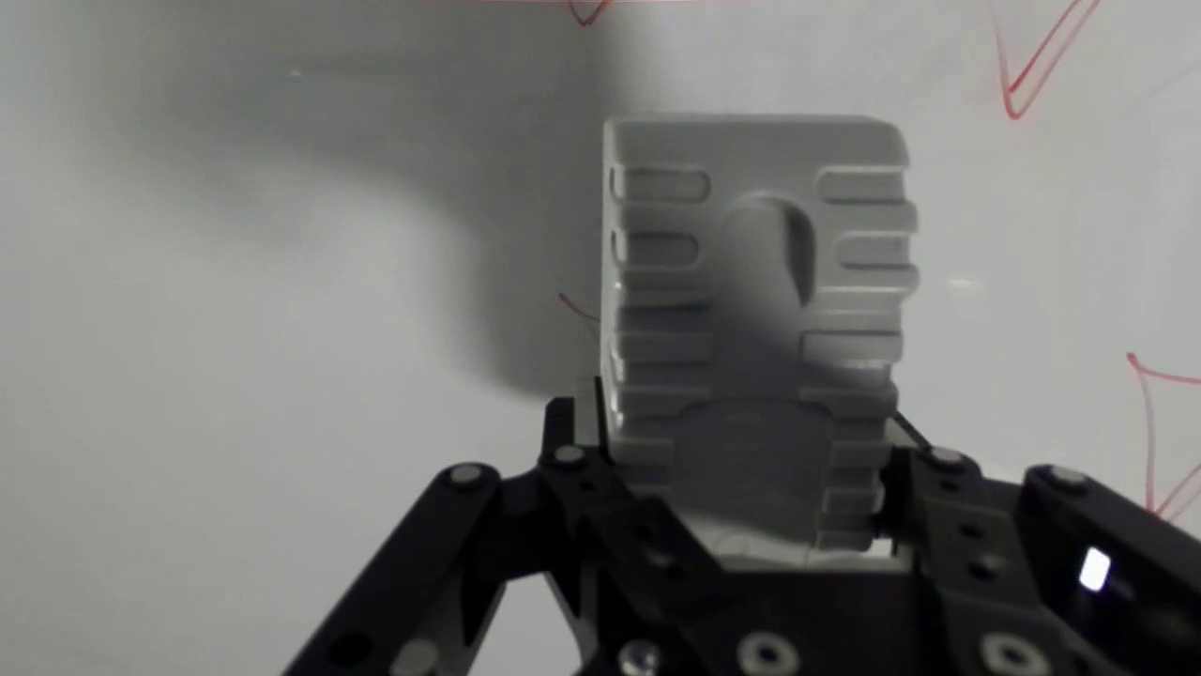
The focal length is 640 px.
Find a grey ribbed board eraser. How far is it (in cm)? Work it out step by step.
Position in the image: (761, 217)
Endpoints: (755, 534), (762, 116)
Apparent size = √((762 − 755)² + (534 − 116)²) = 418 px
True size ≈ 8.2 cm
Depth = focal length × true size ÷ apparent size = 640 × 8.2 ÷ 418 = 12.6 cm
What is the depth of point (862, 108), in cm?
23.5
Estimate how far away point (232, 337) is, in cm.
28.7
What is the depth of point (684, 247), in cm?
11.9
